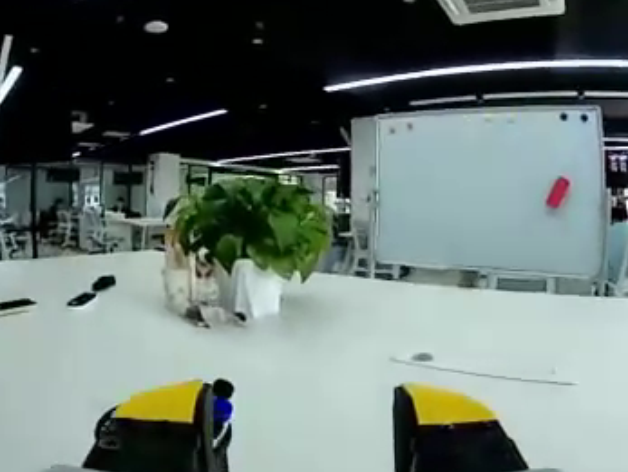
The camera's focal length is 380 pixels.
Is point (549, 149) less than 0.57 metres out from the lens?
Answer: No.
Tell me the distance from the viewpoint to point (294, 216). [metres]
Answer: About 0.773 metres.
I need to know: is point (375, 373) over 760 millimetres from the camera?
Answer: No.
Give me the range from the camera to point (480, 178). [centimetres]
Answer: Roughly 127.8 centimetres.
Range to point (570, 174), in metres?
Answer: Roughly 1.084 metres from the viewpoint.
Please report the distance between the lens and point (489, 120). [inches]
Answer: Close to 48.8 inches.
